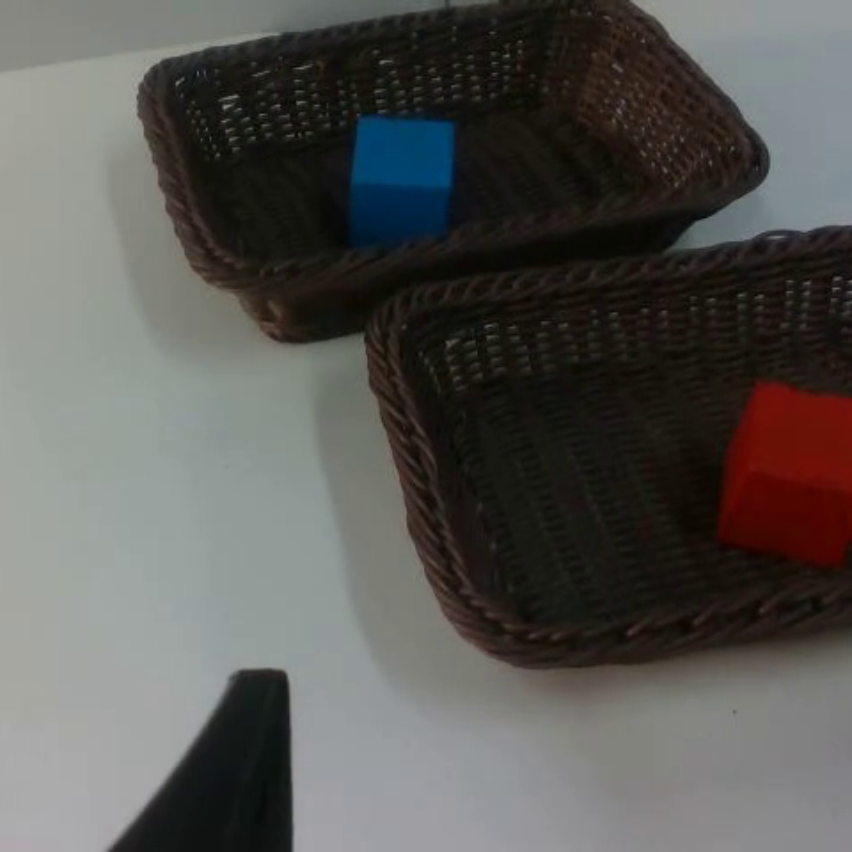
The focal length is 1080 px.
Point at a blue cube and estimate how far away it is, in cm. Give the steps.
Position in the image: (402, 180)
Edges: (348, 182), (451, 188)
Size in pixels = √((451 − 348)² + (188 − 182)²) = 103 px
Physical size ≈ 5.0 cm
Distance = focal length × physical size / size in pixels = 1080 × 5.0 / 103 = 52.4 cm
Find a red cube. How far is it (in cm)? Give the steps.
Position in the image: (799, 473)
Edges: (788, 557), (820, 395)
Size in pixels = √((820 − 788)² + (557 − 395)²) = 165 px
Physical size ≈ 6.7 cm
Distance = focal length × physical size / size in pixels = 1080 × 6.7 / 165 = 43.9 cm
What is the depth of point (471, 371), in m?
0.504
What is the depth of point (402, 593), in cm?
45.6
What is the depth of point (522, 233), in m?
0.503
